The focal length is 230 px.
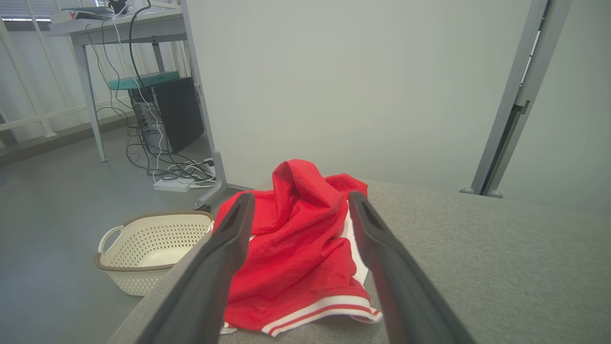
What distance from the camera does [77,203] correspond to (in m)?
1.162

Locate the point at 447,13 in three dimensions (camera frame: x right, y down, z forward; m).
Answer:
(0.340, -0.403, 0.538)

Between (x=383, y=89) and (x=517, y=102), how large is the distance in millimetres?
335

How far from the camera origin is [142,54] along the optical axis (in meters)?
1.735

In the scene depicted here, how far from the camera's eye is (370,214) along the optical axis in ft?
0.294

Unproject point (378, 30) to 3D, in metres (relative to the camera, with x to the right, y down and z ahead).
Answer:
(0.194, -0.402, 0.609)

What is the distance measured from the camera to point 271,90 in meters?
0.804

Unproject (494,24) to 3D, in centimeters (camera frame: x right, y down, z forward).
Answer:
(43.6, -36.5, 51.4)

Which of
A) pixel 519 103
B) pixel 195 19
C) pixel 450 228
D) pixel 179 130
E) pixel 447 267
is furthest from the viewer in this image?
pixel 179 130

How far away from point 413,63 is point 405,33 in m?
0.077

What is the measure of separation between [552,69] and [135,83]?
171.6 cm

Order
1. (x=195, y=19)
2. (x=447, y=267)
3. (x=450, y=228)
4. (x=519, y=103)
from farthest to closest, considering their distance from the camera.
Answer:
(x=195, y=19) > (x=519, y=103) > (x=450, y=228) > (x=447, y=267)

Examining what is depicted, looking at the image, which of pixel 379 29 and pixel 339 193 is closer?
pixel 339 193

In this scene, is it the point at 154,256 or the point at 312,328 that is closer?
the point at 312,328

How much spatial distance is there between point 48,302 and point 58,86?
6.727ft

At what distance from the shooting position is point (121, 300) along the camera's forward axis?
0.683m

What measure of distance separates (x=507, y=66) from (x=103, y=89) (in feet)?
8.689

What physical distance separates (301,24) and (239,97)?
1.095 ft

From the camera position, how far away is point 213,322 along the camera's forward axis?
6.3 cm

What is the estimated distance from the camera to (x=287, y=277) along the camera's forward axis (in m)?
0.236

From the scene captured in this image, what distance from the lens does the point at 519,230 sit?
0.341 meters

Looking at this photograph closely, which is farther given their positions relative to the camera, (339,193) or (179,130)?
(179,130)

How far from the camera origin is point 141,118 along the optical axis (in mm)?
1543
